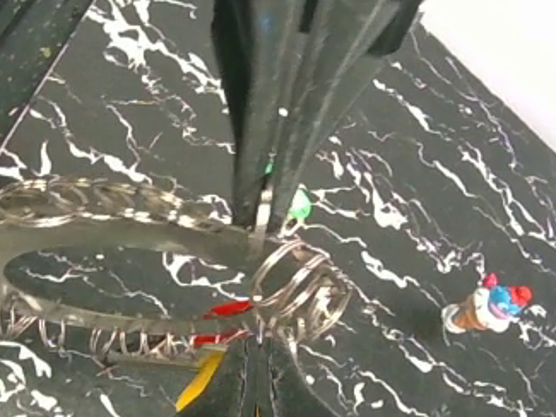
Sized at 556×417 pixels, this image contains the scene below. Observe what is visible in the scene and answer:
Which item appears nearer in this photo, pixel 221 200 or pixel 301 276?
pixel 301 276

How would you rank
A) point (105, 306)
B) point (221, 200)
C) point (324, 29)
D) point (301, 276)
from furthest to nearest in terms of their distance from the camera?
point (221, 200) > point (105, 306) > point (301, 276) > point (324, 29)

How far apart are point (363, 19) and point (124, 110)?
323 millimetres

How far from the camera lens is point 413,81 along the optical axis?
2.201 ft

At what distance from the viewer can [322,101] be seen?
0.540ft

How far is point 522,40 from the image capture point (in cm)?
74.8

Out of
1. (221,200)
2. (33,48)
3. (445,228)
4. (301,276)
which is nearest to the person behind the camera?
(301,276)

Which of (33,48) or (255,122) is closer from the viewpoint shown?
(255,122)

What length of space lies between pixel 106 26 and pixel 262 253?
1.134 feet

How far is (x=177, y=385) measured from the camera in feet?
1.364

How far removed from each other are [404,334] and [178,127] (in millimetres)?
249

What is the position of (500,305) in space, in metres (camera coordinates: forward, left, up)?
(0.543, -0.181, -0.079)

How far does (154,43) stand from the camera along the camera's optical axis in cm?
49.3

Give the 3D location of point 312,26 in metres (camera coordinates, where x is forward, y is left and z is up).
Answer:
(0.163, -0.008, 0.043)

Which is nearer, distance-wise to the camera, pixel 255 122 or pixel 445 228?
pixel 255 122

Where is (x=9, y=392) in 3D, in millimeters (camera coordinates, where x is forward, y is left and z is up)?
(355, 146, -100)

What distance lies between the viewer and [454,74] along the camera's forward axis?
721 millimetres

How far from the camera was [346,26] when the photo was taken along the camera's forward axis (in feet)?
0.530

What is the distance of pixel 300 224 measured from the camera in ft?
1.714

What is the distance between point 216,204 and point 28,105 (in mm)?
141

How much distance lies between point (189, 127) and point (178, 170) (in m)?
0.036

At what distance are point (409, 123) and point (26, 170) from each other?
372 millimetres

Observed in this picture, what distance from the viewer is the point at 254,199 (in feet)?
0.553
